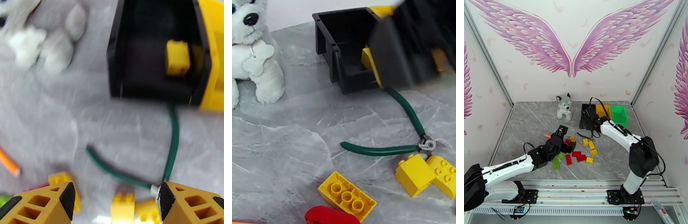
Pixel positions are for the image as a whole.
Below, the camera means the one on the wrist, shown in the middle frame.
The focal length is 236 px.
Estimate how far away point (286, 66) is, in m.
0.42
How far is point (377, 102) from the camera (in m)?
0.38
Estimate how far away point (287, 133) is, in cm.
33.3
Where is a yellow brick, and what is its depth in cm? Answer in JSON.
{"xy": [347, 195], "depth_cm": 26.7}
